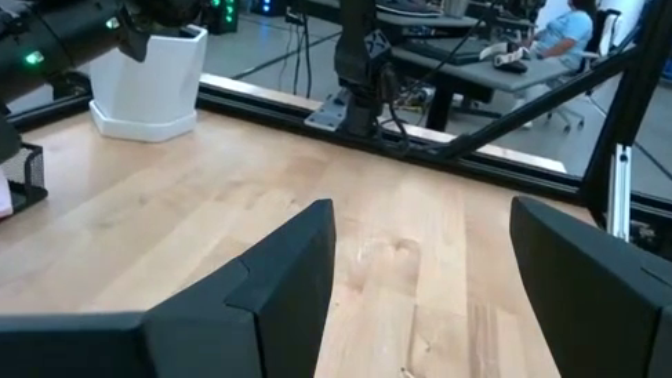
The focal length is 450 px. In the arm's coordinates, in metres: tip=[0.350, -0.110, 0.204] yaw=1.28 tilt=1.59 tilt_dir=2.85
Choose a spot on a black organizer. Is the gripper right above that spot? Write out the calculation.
Black organizer: at (24, 168)
Spot straight below the gripper: below the image
Error right in the image: about -0.297 m
Error up in the image: about 0.270 m
Image right, in the arm's axes = (cos(yaw), sin(yaw)) = (cos(1.28), sin(1.28)) = (0.287, 0.958)
Image up, in the arm's axes = (-sin(yaw), cos(yaw)) = (-0.958, 0.287)
Move = error right * image right + error up * image up = -0.297 * (0.287, 0.958) + 0.270 * (-0.958, 0.287) = (-0.344, -0.207) m
New position = tip + move = (0.350, -0.110) + (-0.344, -0.207) = (0.006, -0.317) m
Length of the move = sqrt((-0.344)^2 + (-0.207)^2) = 0.401 m
Lined up (within 0.02 m)? 0.401 >= 0.02, so no
